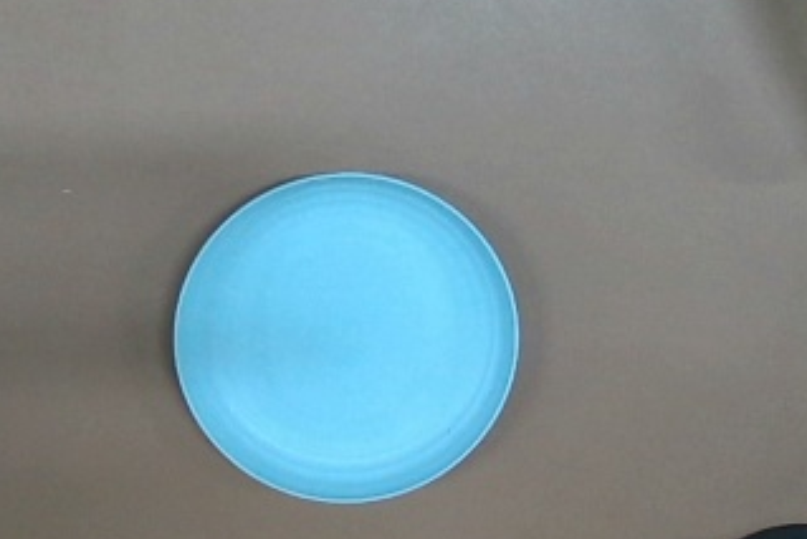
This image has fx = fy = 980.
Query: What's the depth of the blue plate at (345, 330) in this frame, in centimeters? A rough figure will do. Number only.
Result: 59
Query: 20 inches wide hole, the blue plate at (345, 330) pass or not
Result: yes
